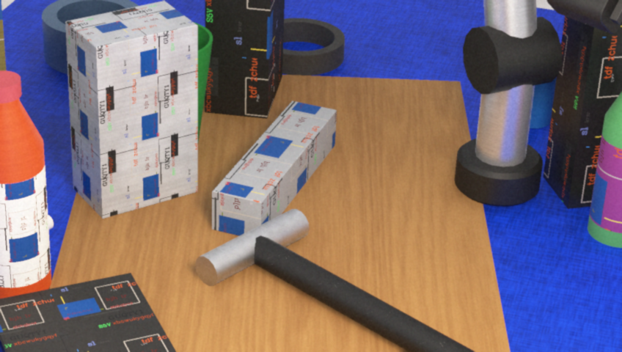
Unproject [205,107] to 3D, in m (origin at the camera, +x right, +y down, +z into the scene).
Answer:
(-0.107, -0.069, 1.491)

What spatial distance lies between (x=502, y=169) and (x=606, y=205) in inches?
4.12

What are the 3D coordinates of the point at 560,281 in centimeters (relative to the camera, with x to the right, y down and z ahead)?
(21.2, 8.9, 125.7)

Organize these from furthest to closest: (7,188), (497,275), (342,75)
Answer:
(342,75) → (497,275) → (7,188)

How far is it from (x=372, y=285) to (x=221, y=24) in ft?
1.133

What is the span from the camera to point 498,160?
1348 millimetres

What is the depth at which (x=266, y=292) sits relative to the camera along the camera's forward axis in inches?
48.10

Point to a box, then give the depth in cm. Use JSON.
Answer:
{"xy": [133, 107], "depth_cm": 127.4}

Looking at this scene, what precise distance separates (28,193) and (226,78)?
0.364 m

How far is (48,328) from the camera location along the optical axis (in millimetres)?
1151

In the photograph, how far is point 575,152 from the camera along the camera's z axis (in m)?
1.332

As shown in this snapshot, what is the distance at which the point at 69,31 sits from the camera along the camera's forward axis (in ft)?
4.161

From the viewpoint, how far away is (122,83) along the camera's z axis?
1257 millimetres

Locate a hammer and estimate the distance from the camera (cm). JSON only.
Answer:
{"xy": [317, 282], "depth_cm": 119.9}

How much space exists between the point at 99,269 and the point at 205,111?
29.9cm

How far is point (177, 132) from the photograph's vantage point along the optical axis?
131.4 cm

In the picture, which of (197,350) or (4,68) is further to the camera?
(4,68)

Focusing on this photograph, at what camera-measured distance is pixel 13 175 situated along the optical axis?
44.78 inches

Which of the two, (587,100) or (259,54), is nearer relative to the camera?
(587,100)
